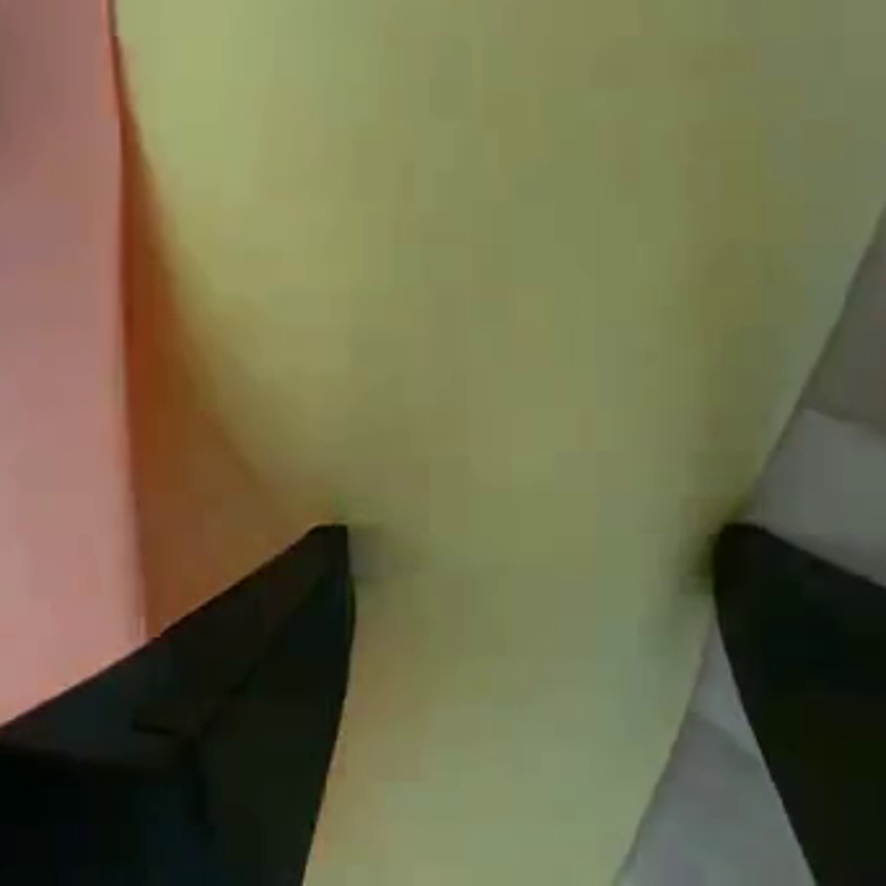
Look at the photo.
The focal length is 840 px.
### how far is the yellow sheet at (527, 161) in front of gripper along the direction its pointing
Approximately 18 millimetres.

